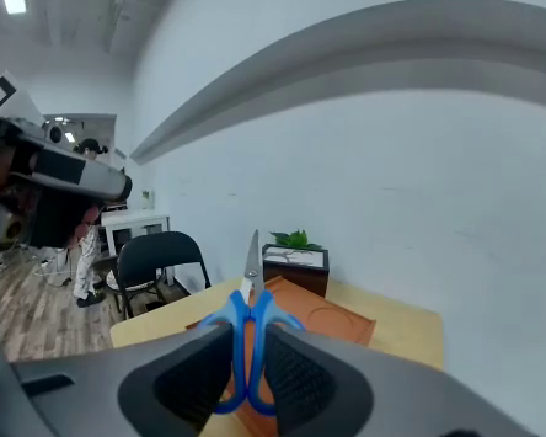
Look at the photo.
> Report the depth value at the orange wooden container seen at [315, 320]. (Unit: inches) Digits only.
12.6
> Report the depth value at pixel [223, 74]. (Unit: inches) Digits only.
25.4
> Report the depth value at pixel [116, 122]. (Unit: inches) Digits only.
79.2
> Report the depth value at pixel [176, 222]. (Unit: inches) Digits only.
59.8
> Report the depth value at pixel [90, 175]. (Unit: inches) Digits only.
4.0
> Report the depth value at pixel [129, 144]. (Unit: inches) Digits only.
85.3
